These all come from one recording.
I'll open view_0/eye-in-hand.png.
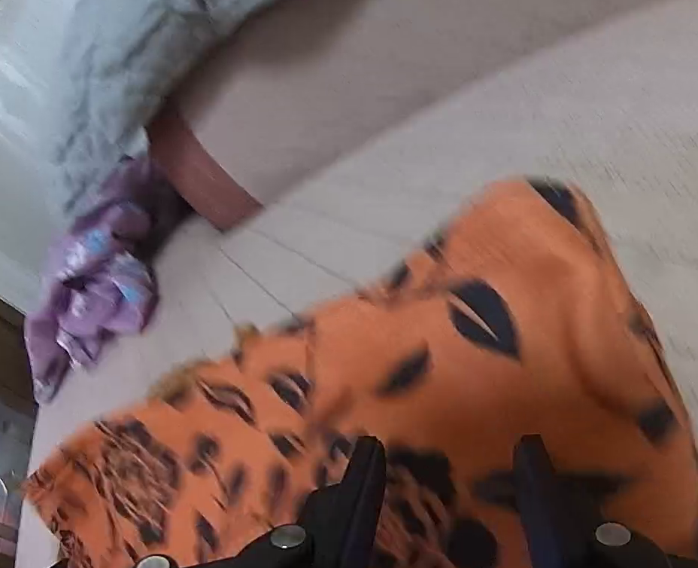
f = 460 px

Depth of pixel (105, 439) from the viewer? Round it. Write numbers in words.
Twenty-four centimetres
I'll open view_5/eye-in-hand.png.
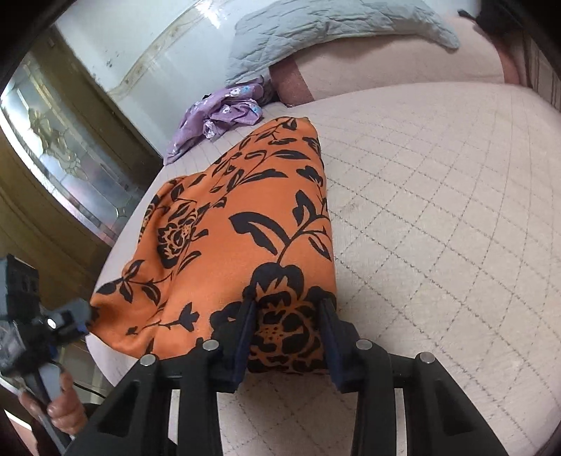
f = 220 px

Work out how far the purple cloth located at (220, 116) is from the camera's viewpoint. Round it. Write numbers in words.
Forty-nine centimetres
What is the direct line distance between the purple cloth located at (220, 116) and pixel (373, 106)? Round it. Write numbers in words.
Thirty-nine centimetres
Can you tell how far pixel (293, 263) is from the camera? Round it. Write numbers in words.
Twelve centimetres
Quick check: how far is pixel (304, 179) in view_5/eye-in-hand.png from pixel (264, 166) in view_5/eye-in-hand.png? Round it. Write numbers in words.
Four centimetres
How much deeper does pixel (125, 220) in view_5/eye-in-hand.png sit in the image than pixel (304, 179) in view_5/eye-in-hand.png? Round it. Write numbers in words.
Seventy-two centimetres
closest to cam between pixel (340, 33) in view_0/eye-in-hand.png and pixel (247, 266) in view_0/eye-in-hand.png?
Pixel (340, 33) in view_0/eye-in-hand.png
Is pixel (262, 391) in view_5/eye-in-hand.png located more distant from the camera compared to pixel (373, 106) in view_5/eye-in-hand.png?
No
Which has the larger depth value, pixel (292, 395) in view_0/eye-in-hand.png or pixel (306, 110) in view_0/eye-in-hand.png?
Pixel (306, 110) in view_0/eye-in-hand.png
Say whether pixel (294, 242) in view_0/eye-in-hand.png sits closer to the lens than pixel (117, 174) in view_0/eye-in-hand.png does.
Yes
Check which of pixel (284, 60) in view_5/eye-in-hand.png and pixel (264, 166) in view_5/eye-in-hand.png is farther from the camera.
Pixel (284, 60) in view_5/eye-in-hand.png
